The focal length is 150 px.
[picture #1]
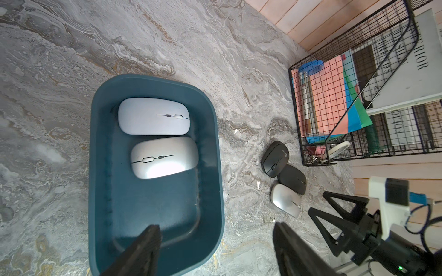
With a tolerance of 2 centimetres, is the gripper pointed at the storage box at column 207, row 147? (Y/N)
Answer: N.
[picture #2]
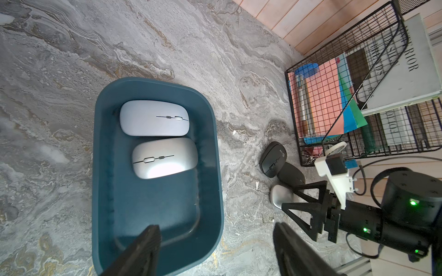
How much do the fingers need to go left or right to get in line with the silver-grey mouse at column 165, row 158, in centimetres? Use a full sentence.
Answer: The side offset from the fingertips to the silver-grey mouse at column 165, row 158 works out to 8.4 centimetres left.
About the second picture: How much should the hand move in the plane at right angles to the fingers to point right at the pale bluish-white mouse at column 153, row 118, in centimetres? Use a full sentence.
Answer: To point right at the pale bluish-white mouse at column 153, row 118, I need to shift 10.3 centimetres left and 0.4 centimetres up.
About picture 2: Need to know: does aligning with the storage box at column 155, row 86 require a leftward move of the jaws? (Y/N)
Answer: Y.
